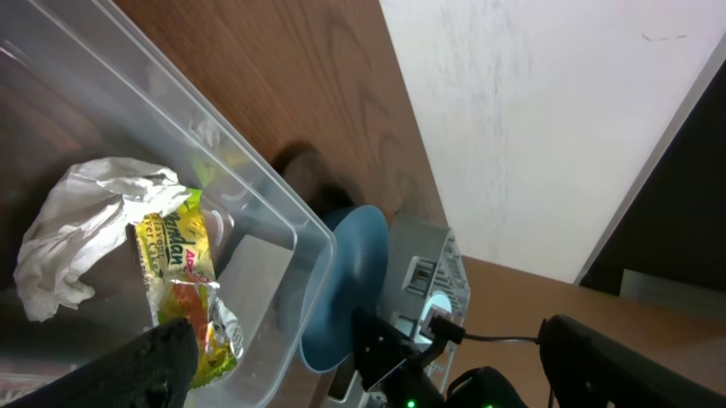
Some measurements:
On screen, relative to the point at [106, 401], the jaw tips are higher.
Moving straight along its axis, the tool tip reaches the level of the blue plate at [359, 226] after 13.9in.
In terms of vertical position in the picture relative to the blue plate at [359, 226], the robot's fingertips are further down.
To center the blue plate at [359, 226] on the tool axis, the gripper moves 0.3in left and 6.5in down.
